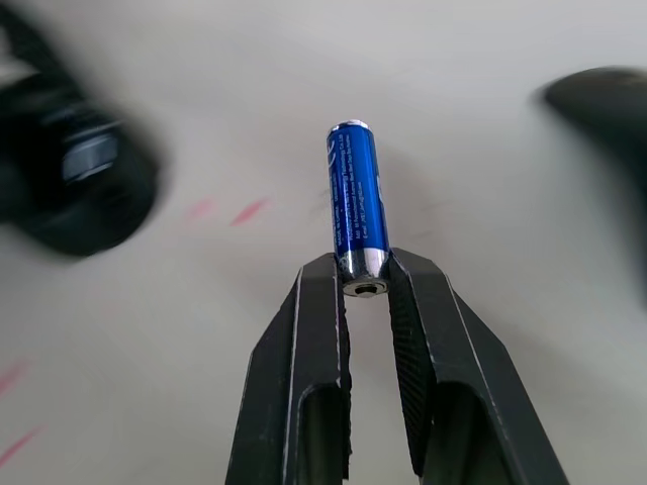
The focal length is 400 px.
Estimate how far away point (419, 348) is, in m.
0.065
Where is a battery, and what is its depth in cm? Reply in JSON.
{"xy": [356, 192], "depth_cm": 10.3}
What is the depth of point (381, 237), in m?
0.098
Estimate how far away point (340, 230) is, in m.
0.101
